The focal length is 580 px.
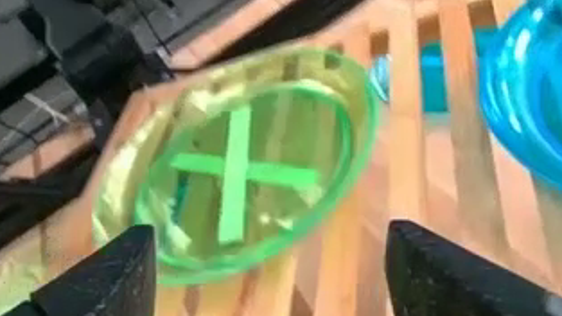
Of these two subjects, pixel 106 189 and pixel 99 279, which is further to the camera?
pixel 106 189

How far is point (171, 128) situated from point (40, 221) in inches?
16.01

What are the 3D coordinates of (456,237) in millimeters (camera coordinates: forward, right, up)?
(224, 64, -29)

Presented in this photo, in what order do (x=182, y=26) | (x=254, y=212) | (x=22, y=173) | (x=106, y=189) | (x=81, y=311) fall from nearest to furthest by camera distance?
1. (x=81, y=311)
2. (x=254, y=212)
3. (x=106, y=189)
4. (x=22, y=173)
5. (x=182, y=26)

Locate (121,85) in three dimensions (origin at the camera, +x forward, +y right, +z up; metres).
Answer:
(0.654, -0.185, 0.084)

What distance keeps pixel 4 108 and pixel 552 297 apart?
1.015 metres

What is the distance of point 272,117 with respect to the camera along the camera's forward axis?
1.057ft

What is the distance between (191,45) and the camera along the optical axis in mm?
849

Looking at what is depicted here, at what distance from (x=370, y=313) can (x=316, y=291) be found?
0.079ft

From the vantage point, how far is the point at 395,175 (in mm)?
259

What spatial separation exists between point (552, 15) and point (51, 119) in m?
0.774

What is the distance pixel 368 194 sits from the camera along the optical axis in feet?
0.845

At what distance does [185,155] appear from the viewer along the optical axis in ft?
1.074

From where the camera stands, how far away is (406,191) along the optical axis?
25.0 cm

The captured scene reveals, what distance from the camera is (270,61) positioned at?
0.350 meters

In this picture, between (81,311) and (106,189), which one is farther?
(106,189)

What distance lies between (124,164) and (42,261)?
1.178ft

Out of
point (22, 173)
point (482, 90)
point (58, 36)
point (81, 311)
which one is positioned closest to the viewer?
point (81, 311)

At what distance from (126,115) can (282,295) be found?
22.6cm

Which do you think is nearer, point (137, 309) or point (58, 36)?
point (137, 309)

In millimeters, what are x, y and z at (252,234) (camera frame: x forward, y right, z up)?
(262, -14, -34)

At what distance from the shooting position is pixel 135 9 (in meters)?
3.600

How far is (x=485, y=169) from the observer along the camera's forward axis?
0.241 m
